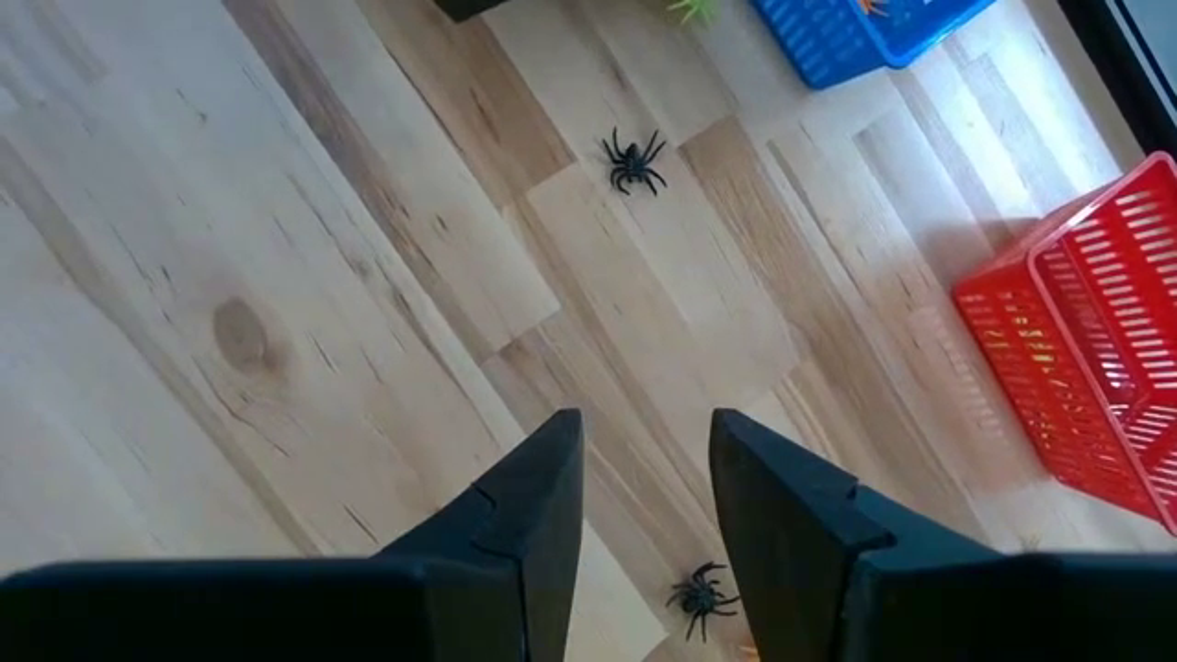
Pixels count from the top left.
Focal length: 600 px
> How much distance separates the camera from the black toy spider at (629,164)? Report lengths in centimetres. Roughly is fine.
27 cm
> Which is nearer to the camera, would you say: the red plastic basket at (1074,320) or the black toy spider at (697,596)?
the black toy spider
